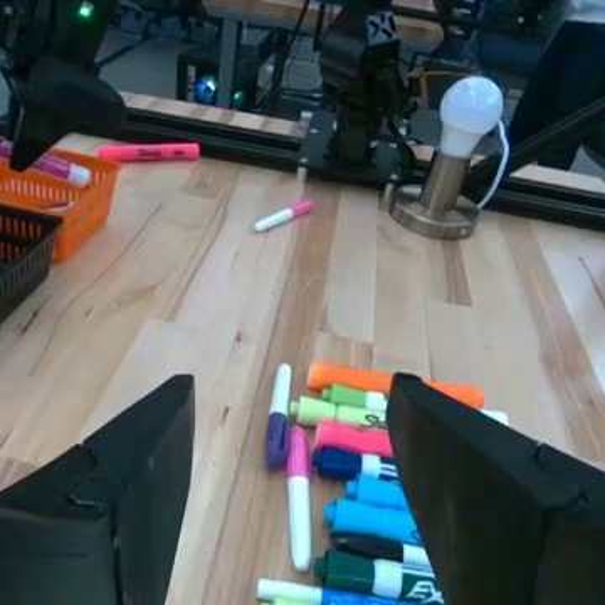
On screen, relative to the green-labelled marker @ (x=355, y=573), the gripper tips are higher.
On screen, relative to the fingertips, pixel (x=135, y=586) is lower.
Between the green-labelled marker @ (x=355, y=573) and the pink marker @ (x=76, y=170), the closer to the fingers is the green-labelled marker.
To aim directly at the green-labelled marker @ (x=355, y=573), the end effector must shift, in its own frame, down.
